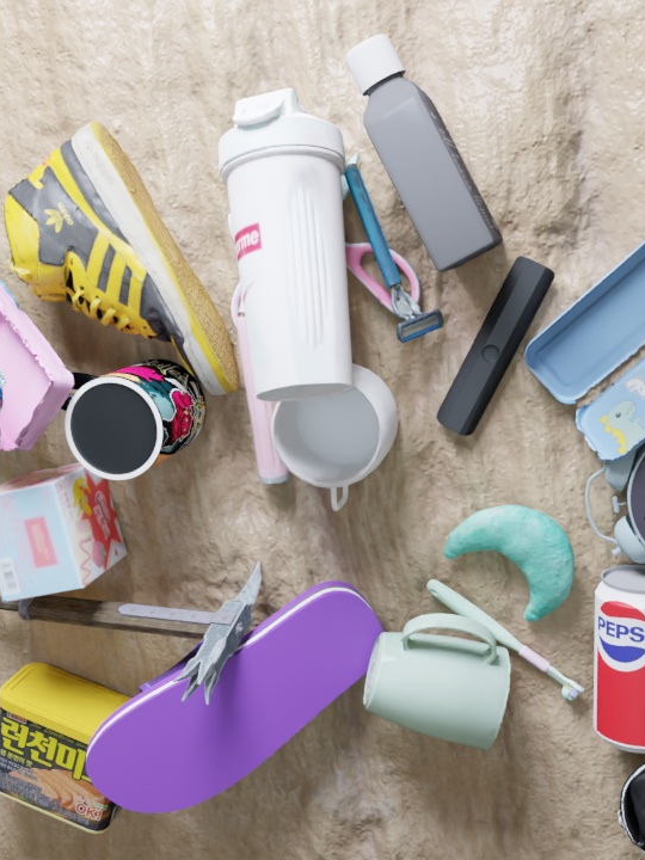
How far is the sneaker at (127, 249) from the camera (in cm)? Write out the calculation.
Opposite edges: (73, 134), (225, 393)
Physical size across the view: about 24.1 cm
Apparent size = sqrt((225 - 73)^2 + (393 - 134)^2) = 300 px
Focal length: about 1100 px
Distance = focal length * physical size / apparent size = 1100 * 24.1 / 300 = 88.4 cm
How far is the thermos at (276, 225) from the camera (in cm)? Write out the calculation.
Opposite edges: (278, 90), (290, 398)
Physical size across the view: about 22.6 cm
Apparent size = sqrt((290 - 278)^2 + (398 - 90)^2) = 308 px
Distance = focal length * physical size / apparent size = 1100 * 22.6 / 308 = 80.7 cm
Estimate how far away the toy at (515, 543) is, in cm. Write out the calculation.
Opposite edges: (465, 518), (567, 597)
Physical size across the view: about 10.3 cm
Apparent size = sqrt((567 - 465)^2 + (597 - 518)^2) = 129 px
Distance = focal length * physical size / apparent size = 1100 * 10.3 / 129 = 87.8 cm
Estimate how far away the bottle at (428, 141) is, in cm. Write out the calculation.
Opposite edges: (360, 42), (471, 260)
Physical size across the view: about 18.0 cm
Apparent size = sqrt((471 - 360)^2 + (260 - 42)^2) = 245 px
Distance = focal length * physical size / apparent size = 1100 * 18.0 / 245 = 80.8 cm
